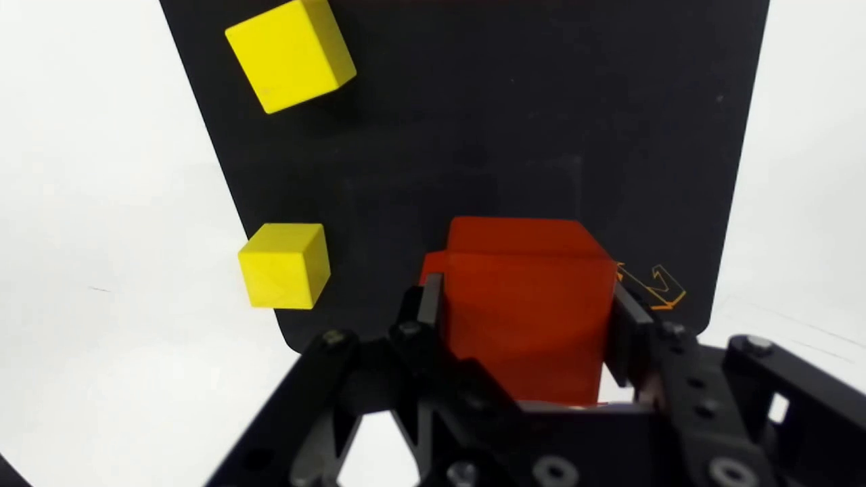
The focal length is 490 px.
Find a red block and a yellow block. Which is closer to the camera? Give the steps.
Red block: pixel (528, 268), depth ≈ 15.1 cm
Yellow block: pixel (284, 254), depth ≈ 34.0 cm
Compare the depths: 15.1 < 34.0
Closer to the camera: red block
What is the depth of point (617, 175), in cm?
34.7
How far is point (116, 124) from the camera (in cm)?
36.6
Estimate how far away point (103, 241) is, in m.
0.42
